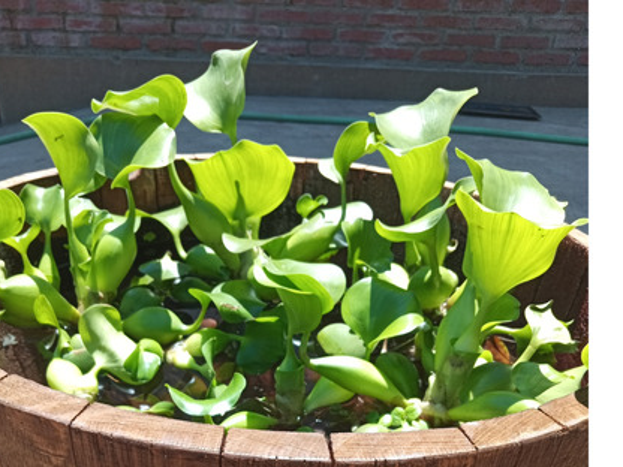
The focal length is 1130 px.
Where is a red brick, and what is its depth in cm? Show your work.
Position in the image: (57, 39)
Endpoints: (29, 36), (86, 41)
Size in pixels = √((86 - 29)² + (41 - 36)²) = 57 px
Actual size ≈ 22.8 cm
Distance = focal length × actual size / size in pixels = 1130 × 22.8 / 57 = 452.0 cm
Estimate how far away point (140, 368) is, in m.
1.938
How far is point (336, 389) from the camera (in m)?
1.905
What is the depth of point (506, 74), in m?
4.579
